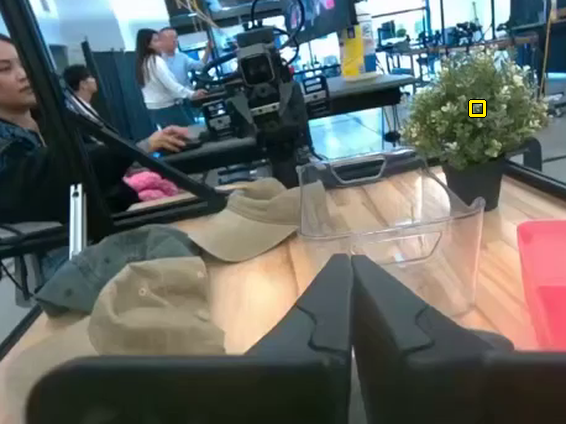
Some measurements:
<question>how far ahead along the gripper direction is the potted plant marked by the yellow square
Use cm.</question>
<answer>39.4</answer>
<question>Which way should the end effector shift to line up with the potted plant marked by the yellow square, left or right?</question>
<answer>right</answer>
